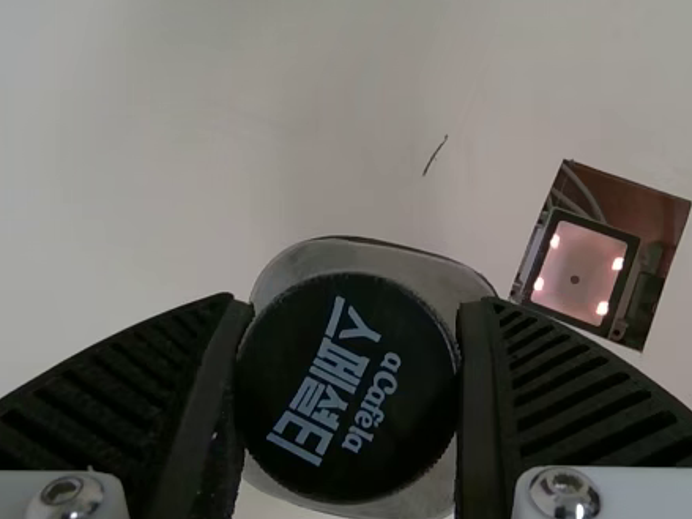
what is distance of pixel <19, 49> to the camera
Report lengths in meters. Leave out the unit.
0.351
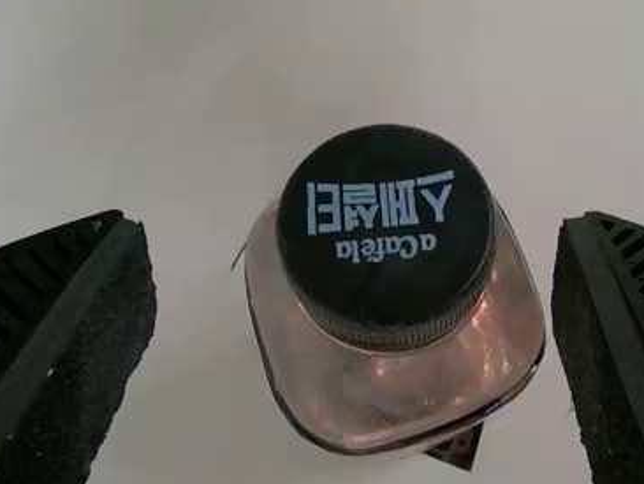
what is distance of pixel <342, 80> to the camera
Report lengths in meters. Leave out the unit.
0.320
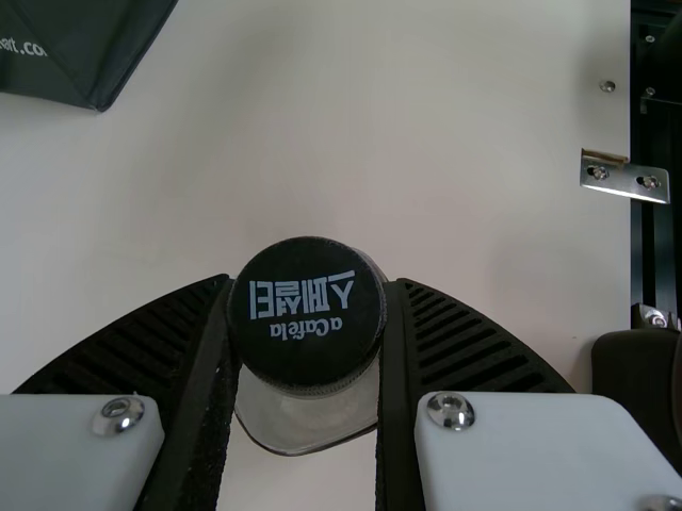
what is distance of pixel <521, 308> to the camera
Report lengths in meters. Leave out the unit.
0.298
